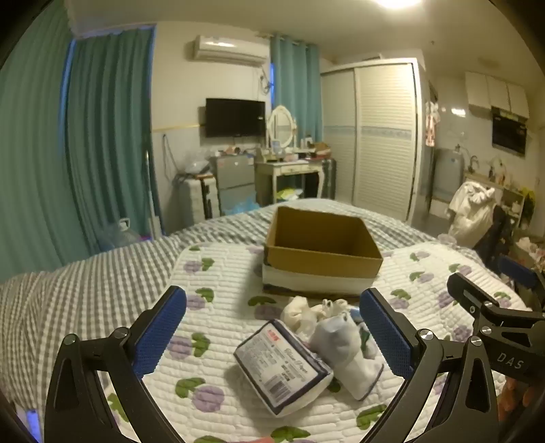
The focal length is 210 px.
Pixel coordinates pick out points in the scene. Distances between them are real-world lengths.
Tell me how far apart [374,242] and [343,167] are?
2595 millimetres

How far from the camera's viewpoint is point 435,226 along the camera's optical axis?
2247 millimetres

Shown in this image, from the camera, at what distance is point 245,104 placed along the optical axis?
6.680 ft

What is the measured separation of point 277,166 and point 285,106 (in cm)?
93.9

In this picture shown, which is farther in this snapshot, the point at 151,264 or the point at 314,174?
the point at 314,174

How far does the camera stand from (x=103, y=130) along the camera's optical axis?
1.34 metres

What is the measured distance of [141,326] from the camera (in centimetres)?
6.7

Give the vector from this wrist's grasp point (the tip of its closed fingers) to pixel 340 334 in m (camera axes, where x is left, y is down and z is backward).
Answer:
(-0.085, 0.093, -0.094)

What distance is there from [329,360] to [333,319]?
56mm

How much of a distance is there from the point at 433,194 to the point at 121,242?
4.00 m

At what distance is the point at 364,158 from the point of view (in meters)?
2.37

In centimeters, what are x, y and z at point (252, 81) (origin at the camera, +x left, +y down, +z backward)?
(21.4, -175.7, -204.5)

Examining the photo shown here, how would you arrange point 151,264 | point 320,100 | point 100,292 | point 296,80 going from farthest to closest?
point 320,100 > point 296,80 > point 151,264 > point 100,292

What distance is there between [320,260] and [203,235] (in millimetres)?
349

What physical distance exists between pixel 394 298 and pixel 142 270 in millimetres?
572

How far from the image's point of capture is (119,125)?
1446 millimetres

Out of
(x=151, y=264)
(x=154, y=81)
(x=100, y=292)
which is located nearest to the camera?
(x=100, y=292)

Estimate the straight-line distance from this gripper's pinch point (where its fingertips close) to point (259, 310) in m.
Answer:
0.26

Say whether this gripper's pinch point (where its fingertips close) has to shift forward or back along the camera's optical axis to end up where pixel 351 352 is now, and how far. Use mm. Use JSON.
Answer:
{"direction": "forward", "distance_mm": 85}

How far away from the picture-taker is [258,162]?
7.422 ft

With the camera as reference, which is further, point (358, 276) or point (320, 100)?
point (320, 100)

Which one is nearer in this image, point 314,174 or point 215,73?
point 215,73

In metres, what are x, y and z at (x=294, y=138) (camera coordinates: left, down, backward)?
(-0.319, -1.188, -2.553)

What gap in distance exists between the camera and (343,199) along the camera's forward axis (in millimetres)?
2844

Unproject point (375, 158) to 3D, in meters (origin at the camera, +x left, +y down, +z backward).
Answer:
(-1.287, -0.871, -2.245)

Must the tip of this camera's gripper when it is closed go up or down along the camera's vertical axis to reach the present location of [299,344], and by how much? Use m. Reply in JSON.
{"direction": "down", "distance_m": 0.109}

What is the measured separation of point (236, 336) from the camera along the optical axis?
314 millimetres
